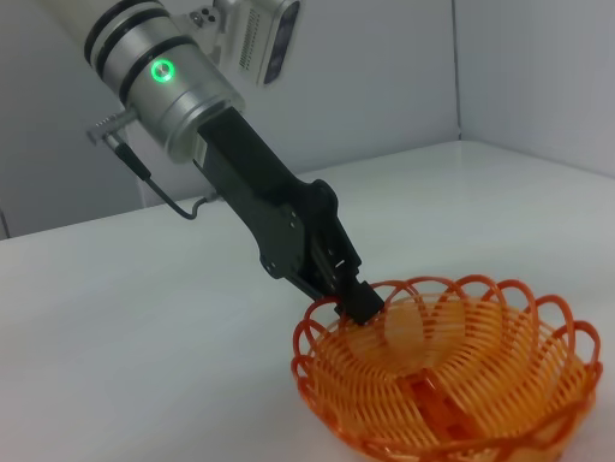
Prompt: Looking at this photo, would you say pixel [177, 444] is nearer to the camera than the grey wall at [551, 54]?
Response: yes

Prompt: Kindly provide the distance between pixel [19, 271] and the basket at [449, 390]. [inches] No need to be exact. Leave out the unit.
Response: 17

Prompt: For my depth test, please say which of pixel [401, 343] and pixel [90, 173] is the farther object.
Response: pixel [90, 173]

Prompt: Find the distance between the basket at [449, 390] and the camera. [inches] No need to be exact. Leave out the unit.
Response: 14

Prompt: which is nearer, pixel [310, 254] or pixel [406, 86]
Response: pixel [310, 254]

